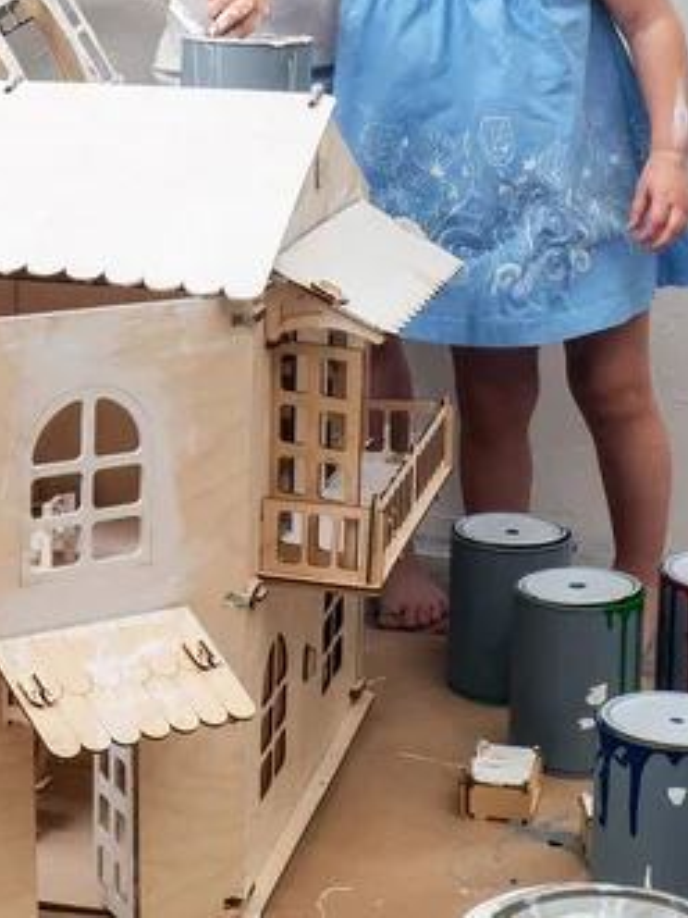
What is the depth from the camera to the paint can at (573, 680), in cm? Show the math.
Opposite edges: (583, 566), (573, 778)
Actual size parallel to the image plane ≈ 15.5 cm
Apparent size = sqrt((583 - 573)^2 + (778 - 566)^2) = 212 px
Focal length ≈ 2210 px
Depth = focal length * actual size / apparent size = 2210 * 15.5 / 212 = 161.6 cm
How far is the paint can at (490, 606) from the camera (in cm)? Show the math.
Opposite edges: (508, 512), (502, 705)
Actual size parallel to the image plane ≈ 15.3 cm
Apparent size = sqrt((508 - 502)^2 + (705 - 512)^2) = 193 px
Depth = focal length * actual size / apparent size = 2210 * 15.3 / 193 = 175.2 cm
